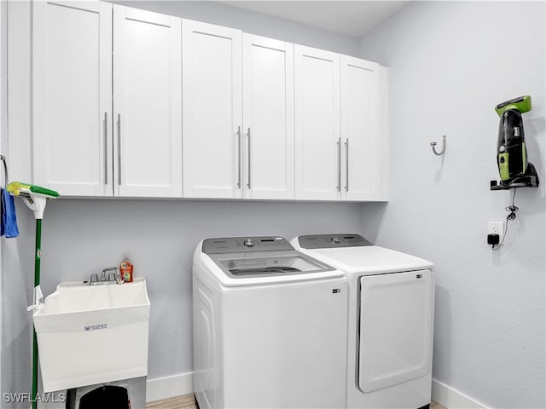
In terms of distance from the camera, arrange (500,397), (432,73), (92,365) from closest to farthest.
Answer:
(92,365) → (500,397) → (432,73)

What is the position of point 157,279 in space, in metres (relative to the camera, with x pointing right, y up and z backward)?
(-0.76, -0.49, -2.10)

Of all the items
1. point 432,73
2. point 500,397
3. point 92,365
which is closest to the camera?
point 92,365

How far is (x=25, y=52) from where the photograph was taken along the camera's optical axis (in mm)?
1546

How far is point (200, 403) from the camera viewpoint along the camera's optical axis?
1924mm

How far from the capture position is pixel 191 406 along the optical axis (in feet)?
6.63

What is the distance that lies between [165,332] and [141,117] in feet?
4.56

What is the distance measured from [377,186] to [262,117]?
41.1 inches

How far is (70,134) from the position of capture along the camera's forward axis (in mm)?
1628

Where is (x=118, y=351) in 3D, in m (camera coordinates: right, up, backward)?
(-0.73, -0.69, -1.50)

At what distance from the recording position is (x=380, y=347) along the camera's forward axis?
1769mm

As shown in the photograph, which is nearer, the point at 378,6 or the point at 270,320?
the point at 270,320

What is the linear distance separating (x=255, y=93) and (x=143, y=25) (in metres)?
0.71

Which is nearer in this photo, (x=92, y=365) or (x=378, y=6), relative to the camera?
(x=92, y=365)

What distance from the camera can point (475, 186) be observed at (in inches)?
73.2

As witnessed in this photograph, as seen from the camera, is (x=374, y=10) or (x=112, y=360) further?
(x=374, y=10)

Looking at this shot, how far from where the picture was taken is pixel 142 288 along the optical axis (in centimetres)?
187

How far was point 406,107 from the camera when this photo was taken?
7.57ft

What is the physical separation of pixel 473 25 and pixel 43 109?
2.39 metres

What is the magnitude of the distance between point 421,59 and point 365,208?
1.20 m

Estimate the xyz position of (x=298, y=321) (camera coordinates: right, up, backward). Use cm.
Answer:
(12, -58, -157)

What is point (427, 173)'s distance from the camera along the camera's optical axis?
2156 millimetres

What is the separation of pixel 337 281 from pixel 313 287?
0.15 m
